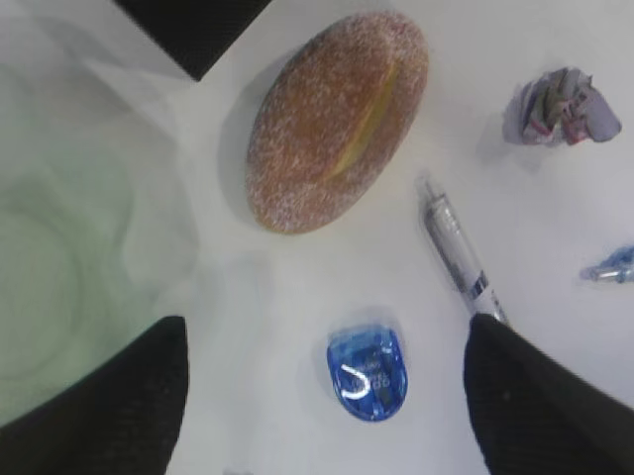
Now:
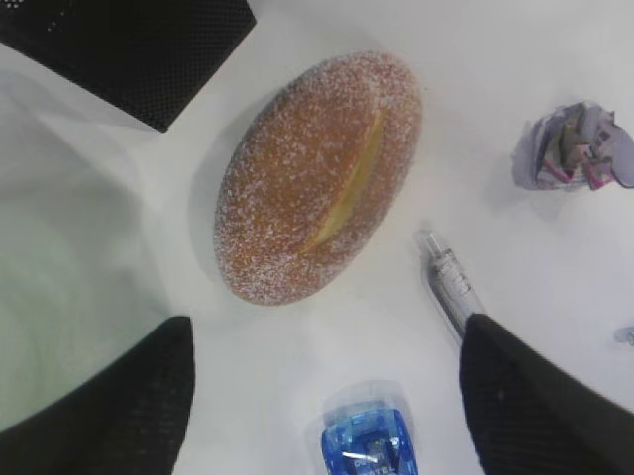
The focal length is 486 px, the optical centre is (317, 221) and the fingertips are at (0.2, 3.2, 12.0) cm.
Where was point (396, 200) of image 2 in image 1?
[403, 142]
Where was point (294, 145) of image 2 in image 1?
[321, 86]
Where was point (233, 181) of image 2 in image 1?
[266, 117]
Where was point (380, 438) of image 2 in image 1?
[377, 351]
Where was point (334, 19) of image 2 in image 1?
out of view
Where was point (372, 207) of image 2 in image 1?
[383, 143]
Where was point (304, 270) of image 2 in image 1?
[322, 198]
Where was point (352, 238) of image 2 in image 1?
[365, 170]
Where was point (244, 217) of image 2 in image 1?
[275, 148]
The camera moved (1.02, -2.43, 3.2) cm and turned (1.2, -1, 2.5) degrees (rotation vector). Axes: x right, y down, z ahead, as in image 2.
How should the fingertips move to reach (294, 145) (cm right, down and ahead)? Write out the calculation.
In image 1: (321, 86)
Lens distortion: small
With the camera's turn undone = (321, 86) rotated by (-1.2, 1, -2.5) degrees = (324, 97)
Shift in y = 97 - 145 = -48 px
Pixels from centre = 97 - 221 = -124 px
Depth = (focal length · move down - pixels from centre · move ahead) / shift = (486 · (-2.43) - (-124) · 3.2) / (-48) = (-1180.98 - (-396.8)) / (-48) = -784.18 / (-48) = 16.3 cm
Right of the camera = (x - centre x) · depth / focal length = (294 - 317) · 16.3 / 486 = -0.8 cm
Down from the camera = (y - centre y) · depth / focal length = (145 - 221) · 16.3 / 486 = -2.5 cm
From the fingertips = (right, down, depth) - fingertips = (-0.8, -2.5, 16.3) - (0.2, 3.2, 12.0) = (-1.0, -5.7, 4.3) cm
Between the fingers? no
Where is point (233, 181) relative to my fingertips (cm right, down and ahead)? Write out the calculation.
In image 1: (266, 117)
Lens distortion: small
With the camera's turn undone = (266, 117) rotated by (-1.2, 1, -2.5) degrees = (271, 130)
Shift in y = 130 - 181 = -51 px
Pixels from centre = 130 - 221 = -91 px
Depth = (focal length · move down - pixels from centre · move ahead) / shift = (486 · (-2.43) - (-91) · 3.2) / (-51) = (-1180.98 - (-291.2)) / (-51) = -889.78 / (-51) = 17.4 cm
Right of the camera = (x - centre x) · depth / focal length = (233 - 317) · 17.4 / 486 = -3.0 cm
Down from the camera = (y - centre y) · depth / focal length = (181 - 221) · 17.4 / 486 = -1.4 cm
From the fingertips = (right, down, depth) - fingertips = (-3.0, -1.4, 17.4) - (0.2, 3.2, 12.0) = (-3.2, -4.6, 5.4) cm
Between the fingers? no
